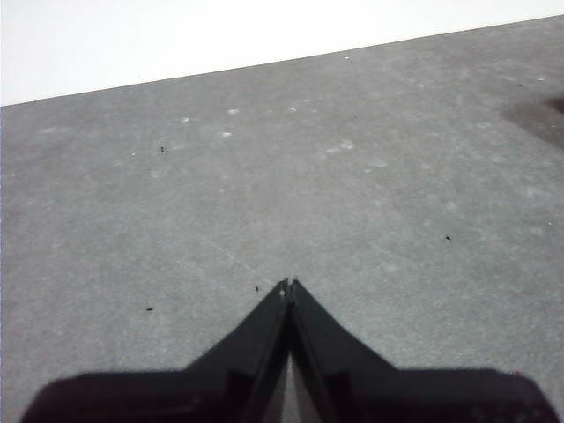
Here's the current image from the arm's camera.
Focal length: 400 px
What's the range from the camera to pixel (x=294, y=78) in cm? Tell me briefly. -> It's roughly 61.4 centimeters from the lens.
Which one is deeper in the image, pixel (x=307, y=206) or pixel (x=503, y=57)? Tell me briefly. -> Probably pixel (x=503, y=57).
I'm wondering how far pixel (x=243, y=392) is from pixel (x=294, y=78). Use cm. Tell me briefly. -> About 59.7 centimeters apart.
